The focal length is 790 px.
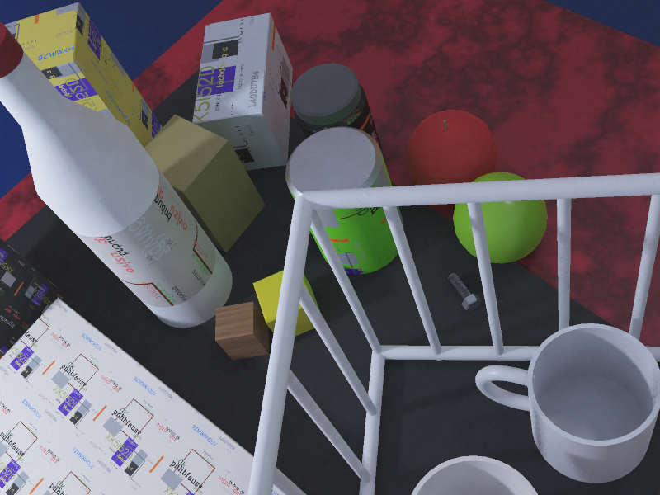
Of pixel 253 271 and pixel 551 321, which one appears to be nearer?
pixel 551 321

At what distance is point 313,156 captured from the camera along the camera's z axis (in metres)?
0.589

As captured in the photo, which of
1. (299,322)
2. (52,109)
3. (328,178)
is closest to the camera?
(52,109)

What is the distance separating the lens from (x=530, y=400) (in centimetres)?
48.0

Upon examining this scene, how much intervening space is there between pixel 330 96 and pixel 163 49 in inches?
59.44

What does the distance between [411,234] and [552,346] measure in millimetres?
189

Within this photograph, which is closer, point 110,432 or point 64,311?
point 110,432

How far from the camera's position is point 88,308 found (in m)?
0.707

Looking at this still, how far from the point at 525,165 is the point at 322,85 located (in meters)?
0.186

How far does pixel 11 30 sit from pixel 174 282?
0.231 meters

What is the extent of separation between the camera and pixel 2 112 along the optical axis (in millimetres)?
2063

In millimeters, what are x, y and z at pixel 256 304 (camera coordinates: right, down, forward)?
(-62, 48, 665)

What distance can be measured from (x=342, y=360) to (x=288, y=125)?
0.326 metres

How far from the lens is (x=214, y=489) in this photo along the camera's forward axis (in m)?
0.533

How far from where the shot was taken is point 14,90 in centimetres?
45.7

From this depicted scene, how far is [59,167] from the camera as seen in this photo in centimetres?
49.9

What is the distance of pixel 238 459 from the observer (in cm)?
53.9

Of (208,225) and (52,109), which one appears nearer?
(52,109)

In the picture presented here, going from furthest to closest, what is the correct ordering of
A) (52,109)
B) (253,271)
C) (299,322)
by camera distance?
1. (253,271)
2. (299,322)
3. (52,109)

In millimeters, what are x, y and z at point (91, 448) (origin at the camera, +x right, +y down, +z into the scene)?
(-174, 146, 572)

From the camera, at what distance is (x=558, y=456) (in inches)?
19.91

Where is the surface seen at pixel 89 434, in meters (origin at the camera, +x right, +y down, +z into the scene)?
(-0.177, 0.137, 0.578)

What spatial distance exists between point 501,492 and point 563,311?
0.397ft
